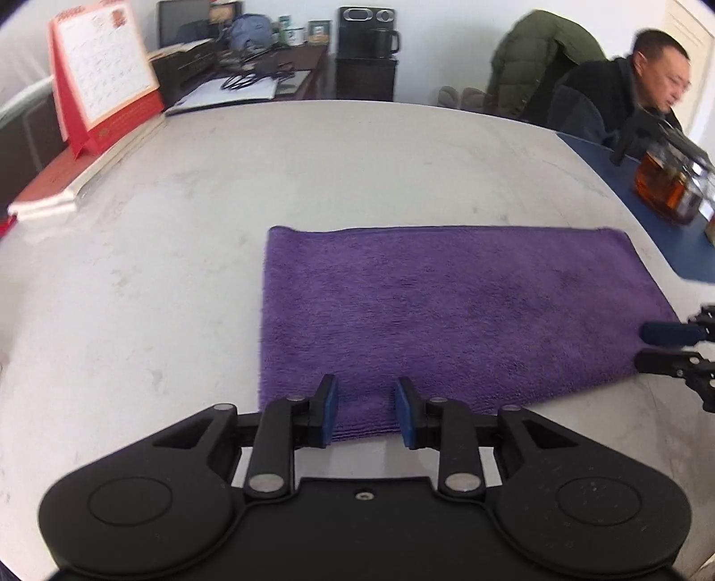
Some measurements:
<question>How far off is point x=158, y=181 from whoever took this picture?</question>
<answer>31.6 cm</answer>
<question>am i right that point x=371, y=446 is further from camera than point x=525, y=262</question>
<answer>No</answer>
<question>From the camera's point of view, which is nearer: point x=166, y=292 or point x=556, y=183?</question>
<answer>Point x=166, y=292</answer>
